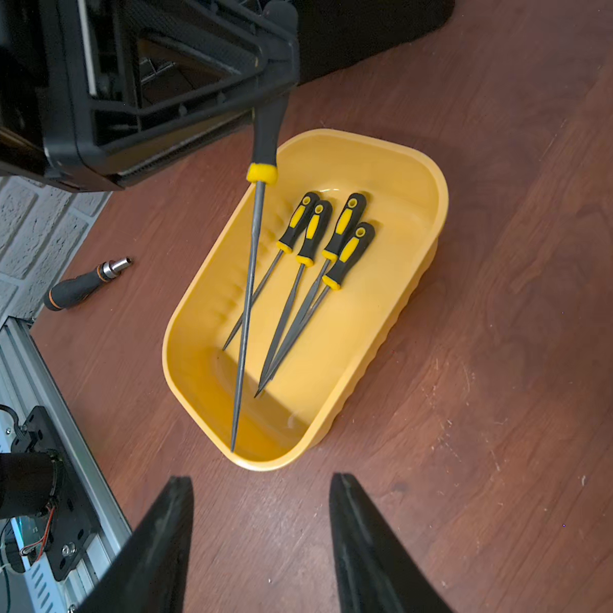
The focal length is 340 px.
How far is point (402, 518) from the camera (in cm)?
23.7
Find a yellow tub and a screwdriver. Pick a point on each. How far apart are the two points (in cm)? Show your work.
Yellow tub: at (332, 162), depth ≈ 31.4 cm
Screwdriver: at (356, 248), depth ≈ 29.8 cm
Offset in the image plane ≈ 7.7 cm
Depth offset = 31.4 - 29.8 = 1.6 cm
Straight-line distance = √(offset in the image plane² + depth offset²) = √(7.7² + 1.6²) = 7.9 cm
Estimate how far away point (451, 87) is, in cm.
31.3
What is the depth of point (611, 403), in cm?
20.3
